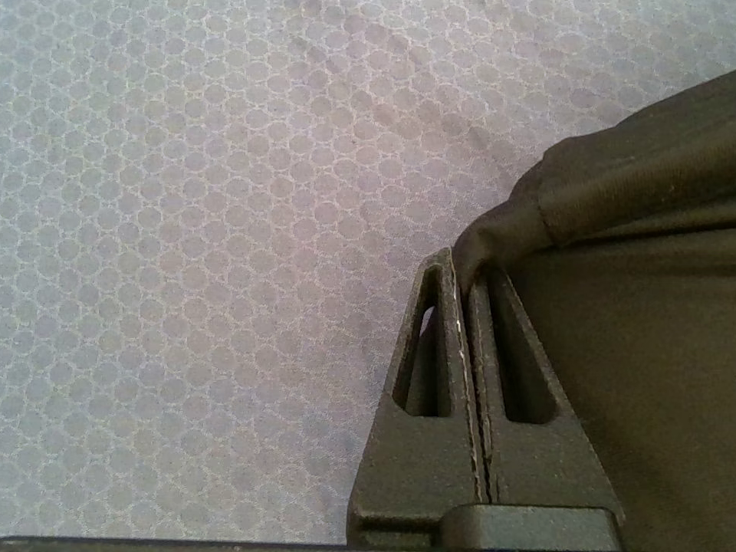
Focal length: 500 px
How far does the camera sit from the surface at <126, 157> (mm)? About 165 mm from the camera.
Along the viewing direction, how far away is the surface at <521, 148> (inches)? About 5.7 in.
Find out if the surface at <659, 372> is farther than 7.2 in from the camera no
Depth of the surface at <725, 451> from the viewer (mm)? The camera is 123 mm from the surface at <725, 451>.
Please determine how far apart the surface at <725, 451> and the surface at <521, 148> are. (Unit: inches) Close to 4.0 in.
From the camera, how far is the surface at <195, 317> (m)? Its depth is about 0.146 m.
